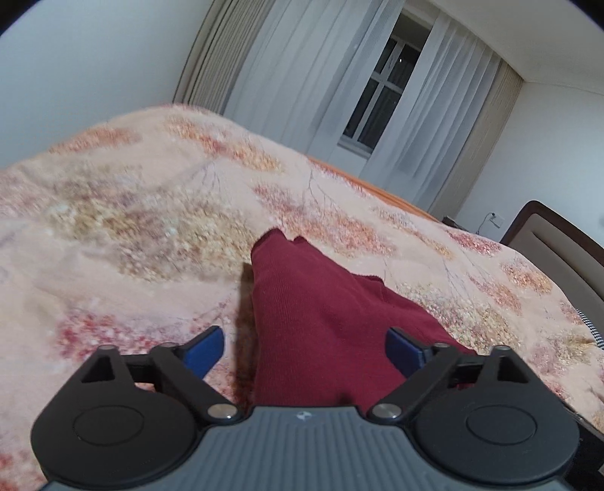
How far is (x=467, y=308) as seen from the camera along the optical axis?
0.486 meters

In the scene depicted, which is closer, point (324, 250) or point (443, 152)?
point (324, 250)

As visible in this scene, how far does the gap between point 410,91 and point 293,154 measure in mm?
2272

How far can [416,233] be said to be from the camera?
0.720 meters

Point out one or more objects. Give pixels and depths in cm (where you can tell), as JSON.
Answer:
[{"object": "padded headboard", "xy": [558, 249]}, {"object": "floral bedspread", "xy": [132, 226], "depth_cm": 26.1}, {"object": "small dark red garment", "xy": [324, 313]}, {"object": "window", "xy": [377, 110]}]

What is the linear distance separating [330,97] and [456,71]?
1.376 meters

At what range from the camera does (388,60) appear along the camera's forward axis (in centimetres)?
269.5

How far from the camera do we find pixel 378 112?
3.036 metres

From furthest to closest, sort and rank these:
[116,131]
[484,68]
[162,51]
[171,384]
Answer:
1. [484,68]
2. [162,51]
3. [116,131]
4. [171,384]

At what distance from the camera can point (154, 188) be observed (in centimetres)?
34.0

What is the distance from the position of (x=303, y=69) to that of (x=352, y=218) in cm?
229.4

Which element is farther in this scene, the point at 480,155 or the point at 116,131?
the point at 480,155

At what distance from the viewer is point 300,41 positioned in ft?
6.587

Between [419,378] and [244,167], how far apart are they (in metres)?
0.525

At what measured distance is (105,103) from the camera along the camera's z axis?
1231mm

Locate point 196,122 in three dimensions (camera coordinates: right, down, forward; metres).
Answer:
(-0.259, -0.329, 0.578)

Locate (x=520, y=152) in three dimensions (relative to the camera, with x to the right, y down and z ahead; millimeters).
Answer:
(2096, -1044, 1971)

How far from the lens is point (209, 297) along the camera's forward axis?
24.8 centimetres
